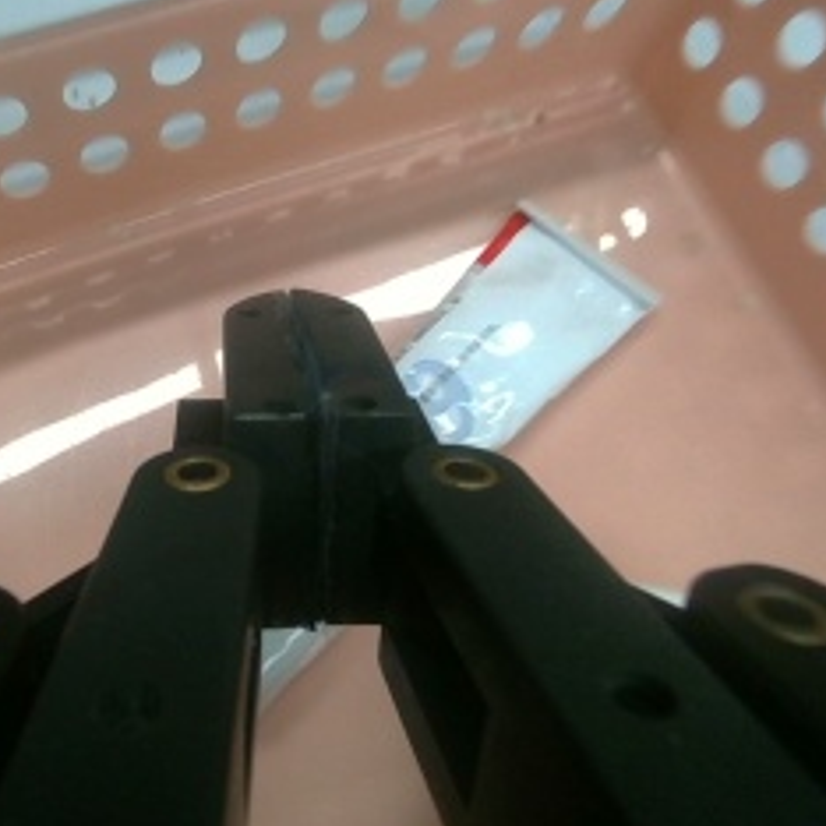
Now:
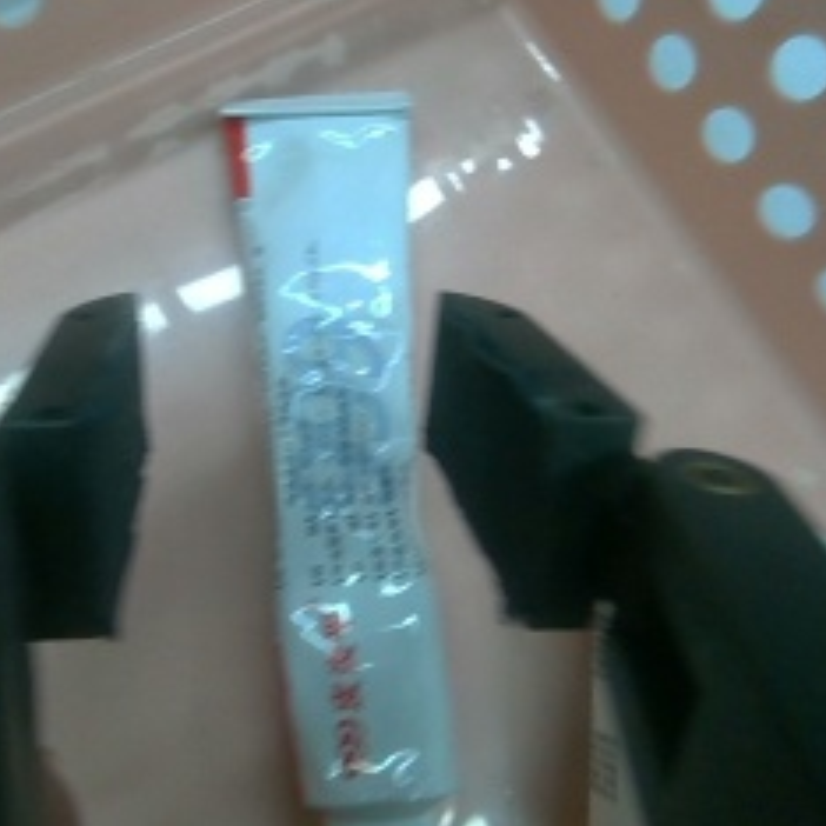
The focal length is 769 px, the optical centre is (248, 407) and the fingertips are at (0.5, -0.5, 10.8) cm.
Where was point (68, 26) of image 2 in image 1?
[292, 131]
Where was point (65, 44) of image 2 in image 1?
[284, 145]
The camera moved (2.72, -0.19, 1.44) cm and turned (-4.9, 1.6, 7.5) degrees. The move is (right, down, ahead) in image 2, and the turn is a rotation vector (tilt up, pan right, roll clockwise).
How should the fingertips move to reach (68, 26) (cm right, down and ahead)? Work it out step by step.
In image 1: (292, 131)
Lens distortion: small
Corrected for the turn = (292, 131) rotated by (4.9, -1.6, -7.5) degrees = (230, 52)
Disparity in x = 230 - 68 = 162 px
Pixels from centre = 230 - 248 = -18 px
Depth = (focal length × move right - pixels from centre × move ahead) / disparity = (769 × 2.72 - (-18) × 1.44) / 162 = (2091.68 - (-25.92)) / 162 = 2117.6 / 162 = 13.1 cm
Right of the camera = (x - centre x) × depth / focal length = (68 - 248) × 13.1 / 769 = -3.1 cm
Down from the camera = (y - centre y) × depth / focal length = (26 - 407) × 13.1 / 769 = -6.5 cm
Offset = (right, down, depth) - fingertips = (-3.1, -6.5, 13.1) - (0.5, -0.5, 10.8) = (-3.6, -6.0, 2.3) cm
Is that point where the fingertips would close? no
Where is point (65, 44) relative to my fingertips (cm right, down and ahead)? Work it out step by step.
In image 1: (284, 145)
Lens distortion: small
Corrected for the turn = (284, 145) rotated by (4.9, -1.6, -7.5) degrees = (223, 68)
Disparity in x = 223 - 65 = 158 px
Pixels from centre = 223 - 248 = -25 px
Depth = (focal length × move right - pixels from centre × move ahead) / disparity = (769 × 2.72 - (-25) × 1.44) / 158 = (2091.68 - (-36)) / 158 = 2127.68 / 158 = 13.5 cm
Right of the camera = (x - centre x) × depth / focal length = (65 - 248) × 13.5 / 769 = -3.2 cm
Down from the camera = (y - centre y) × depth / focal length = (44 - 407) × 13.5 / 769 = -6.4 cm
Offset = (right, down, depth) - fingertips = (-3.2, -6.4, 13.5) - (0.5, -0.5, 10.8) = (-3.7, -5.9, 2.7) cm
Is that point where the fingertips would close? no
